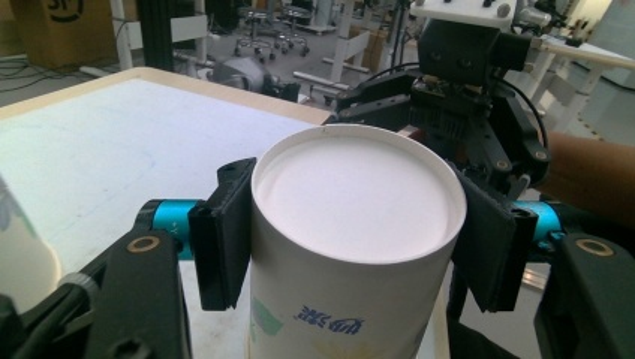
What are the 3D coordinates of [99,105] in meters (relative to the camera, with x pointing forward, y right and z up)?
(0.452, -0.306, 0.103)

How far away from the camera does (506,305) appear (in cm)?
7.8

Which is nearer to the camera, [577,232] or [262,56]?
[577,232]

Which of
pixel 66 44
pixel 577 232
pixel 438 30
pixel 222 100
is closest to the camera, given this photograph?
pixel 577 232

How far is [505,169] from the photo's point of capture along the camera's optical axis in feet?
0.54

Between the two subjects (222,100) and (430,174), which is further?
(222,100)

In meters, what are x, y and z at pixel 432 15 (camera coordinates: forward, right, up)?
(0.177, 0.063, 0.090)

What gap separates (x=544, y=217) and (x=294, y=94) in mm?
1953

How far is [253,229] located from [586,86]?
9.793ft

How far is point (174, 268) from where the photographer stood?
0.06 metres

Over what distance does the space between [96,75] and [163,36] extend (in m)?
1.17

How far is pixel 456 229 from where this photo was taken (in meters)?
0.08

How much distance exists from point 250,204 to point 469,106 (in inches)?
6.27

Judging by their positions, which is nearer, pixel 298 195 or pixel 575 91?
pixel 298 195

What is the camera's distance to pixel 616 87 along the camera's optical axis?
437.3cm

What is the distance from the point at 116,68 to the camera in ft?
7.26

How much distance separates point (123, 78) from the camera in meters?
0.59

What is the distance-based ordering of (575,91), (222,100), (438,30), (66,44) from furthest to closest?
1. (575,91)
2. (66,44)
3. (222,100)
4. (438,30)

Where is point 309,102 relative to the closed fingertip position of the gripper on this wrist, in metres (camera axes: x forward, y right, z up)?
(2.184, -0.069, 0.549)

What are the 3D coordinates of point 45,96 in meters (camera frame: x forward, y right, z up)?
(0.485, -0.409, 0.124)

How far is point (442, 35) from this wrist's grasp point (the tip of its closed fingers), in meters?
0.13

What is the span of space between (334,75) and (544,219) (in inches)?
106.92

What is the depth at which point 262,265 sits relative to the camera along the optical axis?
0.09 metres

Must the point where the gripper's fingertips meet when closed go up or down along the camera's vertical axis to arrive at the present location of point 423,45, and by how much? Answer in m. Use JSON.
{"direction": "up", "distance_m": 0.088}

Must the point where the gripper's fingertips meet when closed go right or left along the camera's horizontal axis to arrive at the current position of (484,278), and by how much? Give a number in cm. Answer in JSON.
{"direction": "right", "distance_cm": 3.2}

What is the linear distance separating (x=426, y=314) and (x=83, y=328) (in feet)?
0.26

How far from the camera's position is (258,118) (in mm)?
499
